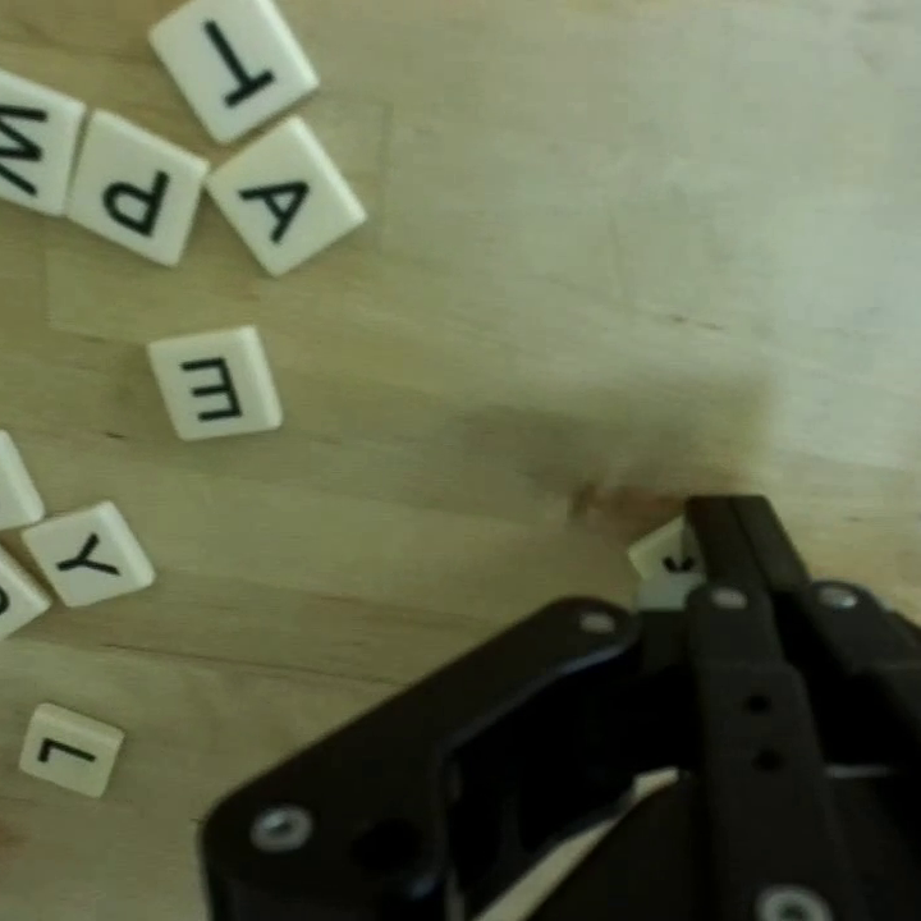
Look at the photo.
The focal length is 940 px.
Give the depth of the tile near (282, 193) relative to the camera.
A. 27.4 cm
B. 14.7 cm
C. 51.1 cm
B
What width must the gripper clear to close on the tile near (282, 193)?
1.9 cm
